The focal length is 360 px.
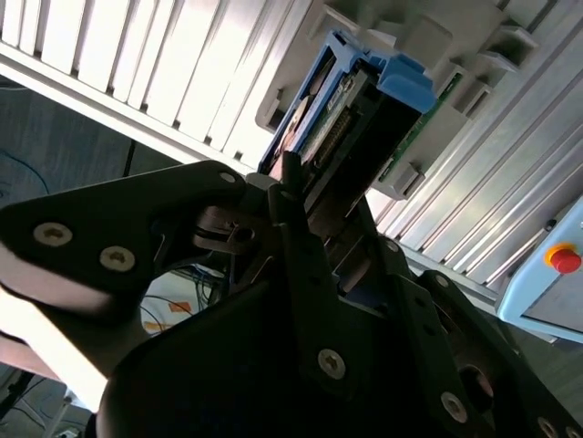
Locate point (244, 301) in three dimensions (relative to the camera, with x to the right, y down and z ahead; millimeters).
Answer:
(-10, 19, 80)

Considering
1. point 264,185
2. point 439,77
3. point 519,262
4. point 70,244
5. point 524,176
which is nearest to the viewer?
point 70,244

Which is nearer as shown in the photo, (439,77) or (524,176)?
(439,77)

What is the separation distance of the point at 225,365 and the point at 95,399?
2.6 centimetres

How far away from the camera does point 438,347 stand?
3.30 inches

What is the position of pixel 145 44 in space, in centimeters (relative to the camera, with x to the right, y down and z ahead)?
(-15.4, -18.2, 37.7)

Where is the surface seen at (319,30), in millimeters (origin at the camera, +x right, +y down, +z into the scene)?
(28, -183, 353)

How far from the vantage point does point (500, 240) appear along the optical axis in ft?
1.590

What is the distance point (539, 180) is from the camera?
17.19 inches

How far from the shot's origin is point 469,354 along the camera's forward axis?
4.06 inches

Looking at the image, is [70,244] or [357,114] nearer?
[70,244]

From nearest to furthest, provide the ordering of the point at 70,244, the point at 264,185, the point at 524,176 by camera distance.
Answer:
the point at 70,244, the point at 264,185, the point at 524,176

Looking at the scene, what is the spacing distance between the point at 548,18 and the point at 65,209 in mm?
450

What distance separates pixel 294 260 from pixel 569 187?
0.493 metres

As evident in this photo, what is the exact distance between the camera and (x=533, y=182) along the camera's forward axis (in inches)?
17.28

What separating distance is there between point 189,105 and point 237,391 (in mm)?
394

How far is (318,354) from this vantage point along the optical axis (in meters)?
0.069

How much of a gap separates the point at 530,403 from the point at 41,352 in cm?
11.0

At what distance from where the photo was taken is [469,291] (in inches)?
20.96

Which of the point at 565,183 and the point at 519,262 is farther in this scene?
the point at 519,262

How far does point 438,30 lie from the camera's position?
0.759 feet

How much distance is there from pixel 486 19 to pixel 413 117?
1.020ft

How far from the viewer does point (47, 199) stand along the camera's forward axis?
76 millimetres
